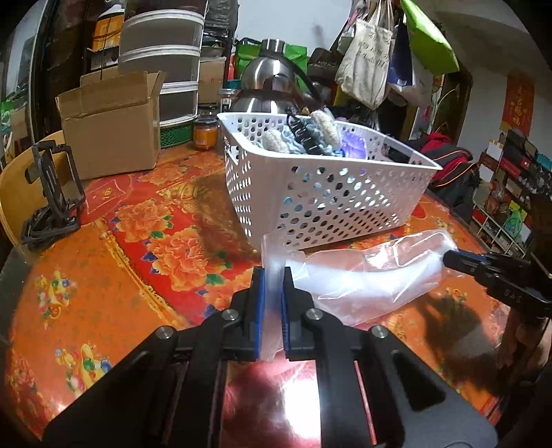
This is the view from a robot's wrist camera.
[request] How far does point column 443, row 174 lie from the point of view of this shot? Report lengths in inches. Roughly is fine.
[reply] 25
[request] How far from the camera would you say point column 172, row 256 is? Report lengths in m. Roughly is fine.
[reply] 0.22
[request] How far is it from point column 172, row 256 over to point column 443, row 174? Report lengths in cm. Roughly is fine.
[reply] 94
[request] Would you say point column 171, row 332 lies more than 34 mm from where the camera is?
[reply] yes
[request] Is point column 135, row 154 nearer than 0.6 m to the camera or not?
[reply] yes
